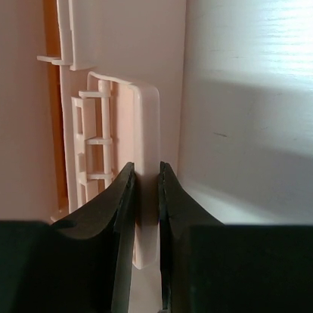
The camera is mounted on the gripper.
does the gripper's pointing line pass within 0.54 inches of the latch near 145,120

No

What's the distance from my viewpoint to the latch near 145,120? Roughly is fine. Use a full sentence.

From the viewpoint of this photo, the latch near 145,120 is 5 inches away.

